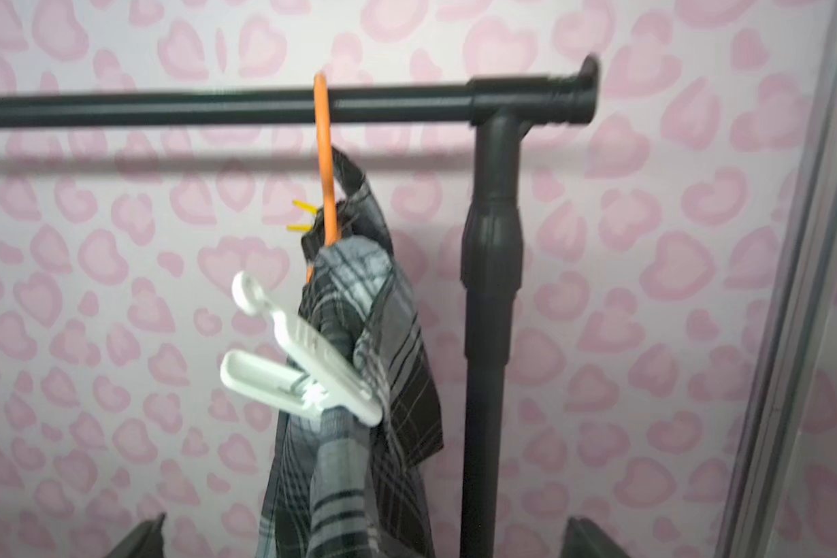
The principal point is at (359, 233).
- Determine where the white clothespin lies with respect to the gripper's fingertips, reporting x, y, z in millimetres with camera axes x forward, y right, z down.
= (69, -18, 1)
